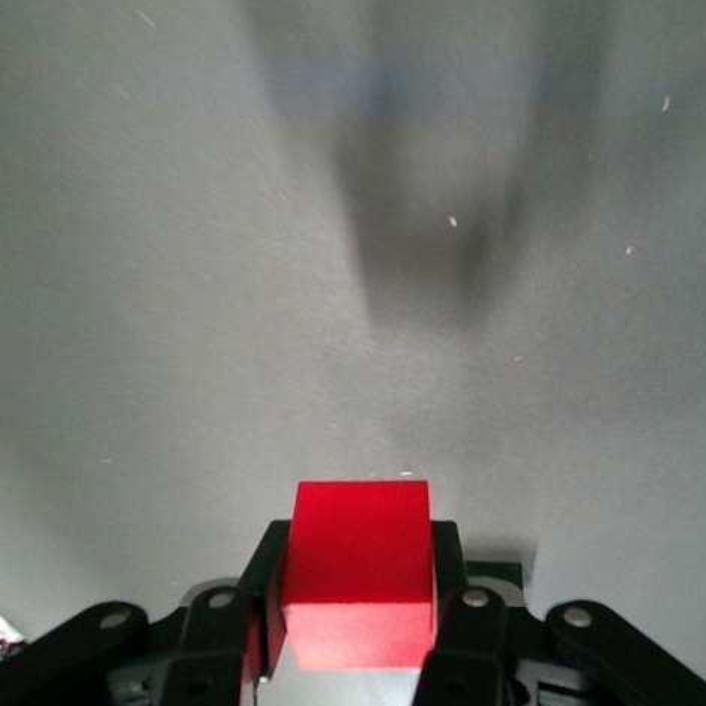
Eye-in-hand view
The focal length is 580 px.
estimated width of the red cube at (359, 565) (mm) = 33
